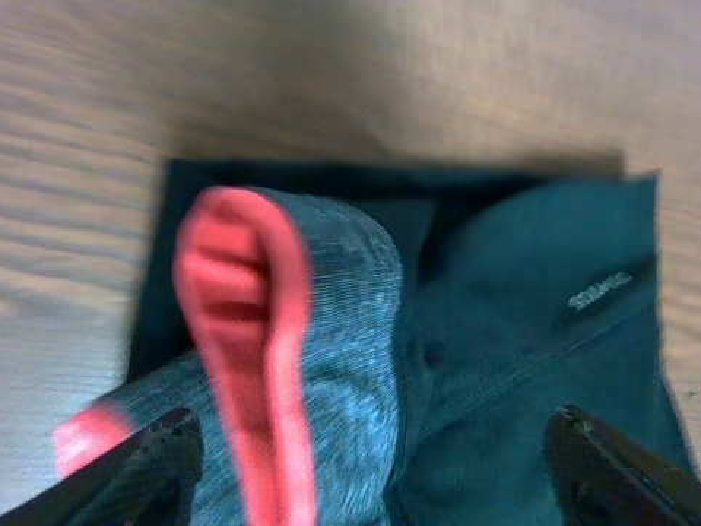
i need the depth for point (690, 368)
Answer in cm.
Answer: Close to 27.1 cm.
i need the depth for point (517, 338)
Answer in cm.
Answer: Close to 23.0 cm.
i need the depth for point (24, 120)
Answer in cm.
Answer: Close to 19.2 cm.
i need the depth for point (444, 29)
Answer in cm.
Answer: Close to 23.5 cm.
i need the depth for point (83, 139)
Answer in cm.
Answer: Close to 19.7 cm.
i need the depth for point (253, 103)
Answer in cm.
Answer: Close to 21.3 cm.
